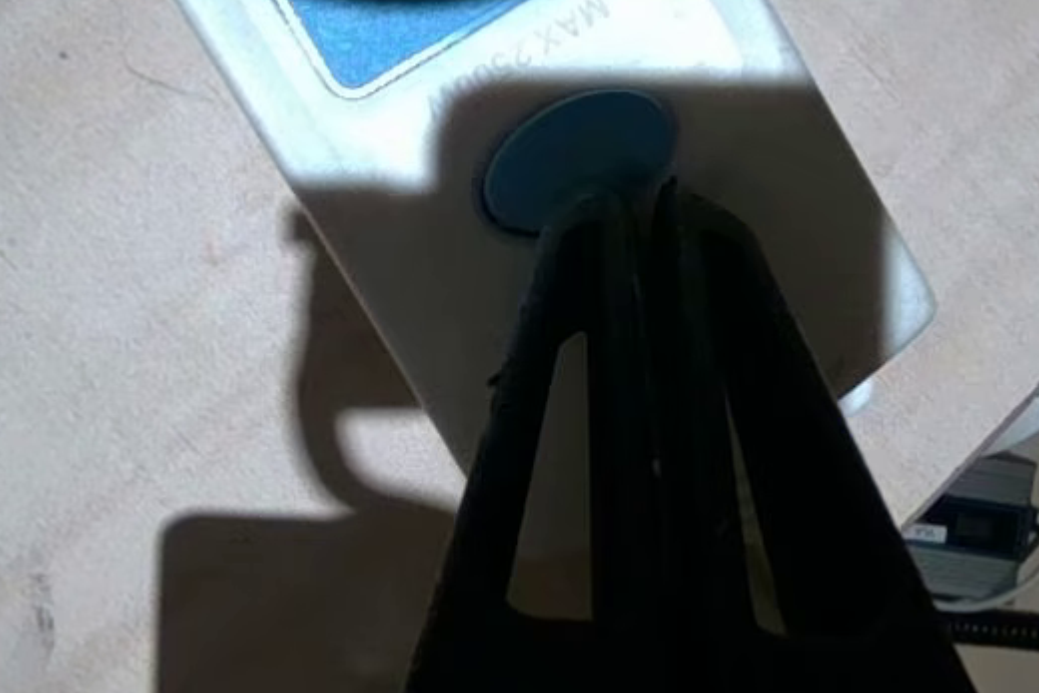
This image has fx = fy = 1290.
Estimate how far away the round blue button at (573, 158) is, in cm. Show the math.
Real size: about 2.1 cm
Opposite edges: (479, 200), (672, 114)
Apparent size = sqrt((672 - 479)^2 + (200 - 114)^2) = 211 px
Depth = focal length * real size / apparent size = 1290 * 2.1 / 211 = 12.8 cm
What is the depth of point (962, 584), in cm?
92.6
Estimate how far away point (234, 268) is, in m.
0.18
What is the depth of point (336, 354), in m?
0.18
